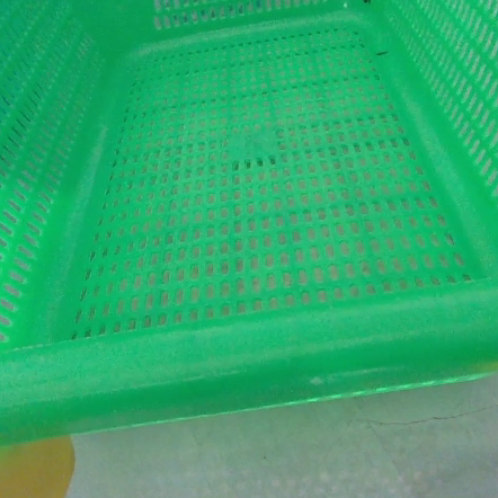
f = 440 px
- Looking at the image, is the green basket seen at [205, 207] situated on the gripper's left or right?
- left
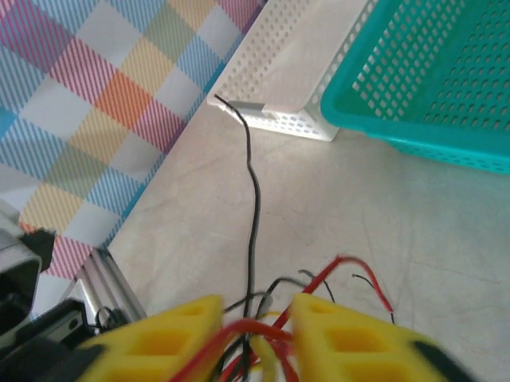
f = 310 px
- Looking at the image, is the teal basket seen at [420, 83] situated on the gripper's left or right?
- right
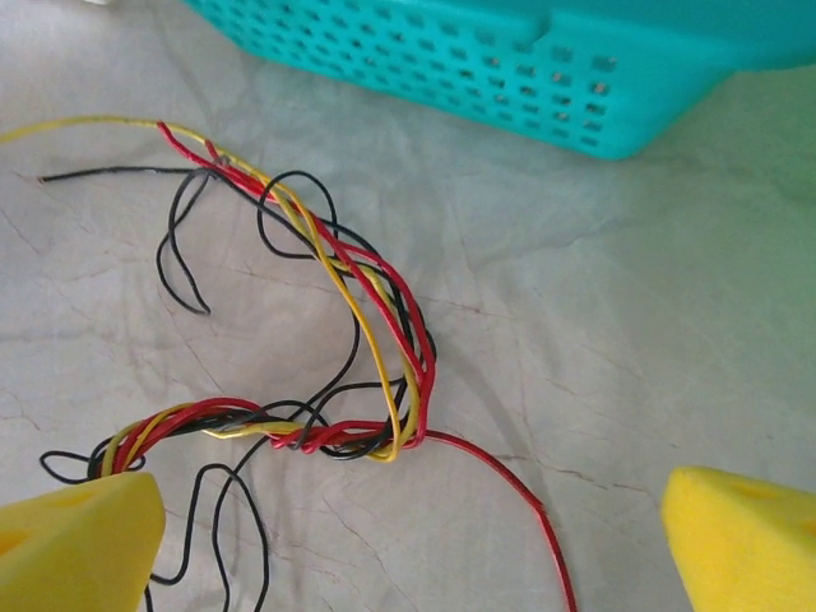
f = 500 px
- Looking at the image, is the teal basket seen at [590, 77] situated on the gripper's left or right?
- right
